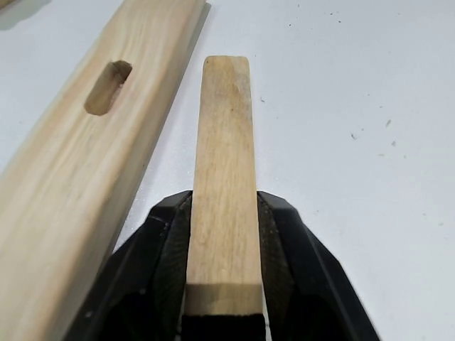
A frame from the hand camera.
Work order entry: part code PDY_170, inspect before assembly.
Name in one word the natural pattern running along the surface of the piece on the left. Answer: grain
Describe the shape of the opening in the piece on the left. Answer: elongated slot with rounded ends
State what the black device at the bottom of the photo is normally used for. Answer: gripping and holding objects
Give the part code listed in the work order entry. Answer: The part code is PDY_170.
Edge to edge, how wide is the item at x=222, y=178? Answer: 0.026 metres
